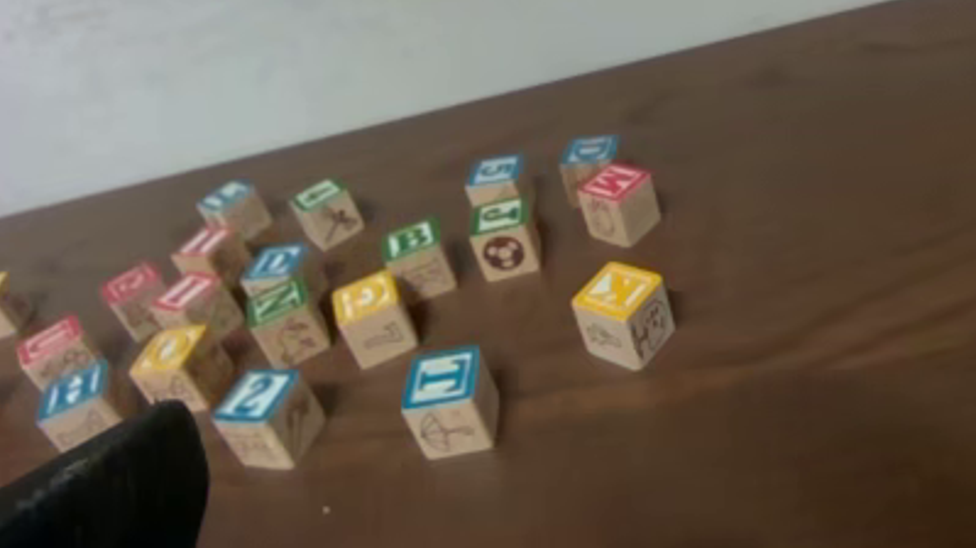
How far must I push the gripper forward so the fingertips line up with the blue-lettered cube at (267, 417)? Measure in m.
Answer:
Looks like 0.183m.
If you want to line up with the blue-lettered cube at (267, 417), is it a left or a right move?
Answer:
I'd say left.
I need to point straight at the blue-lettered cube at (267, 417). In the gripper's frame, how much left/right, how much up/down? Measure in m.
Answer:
Move the gripper 0.134m left and 0.153m down.
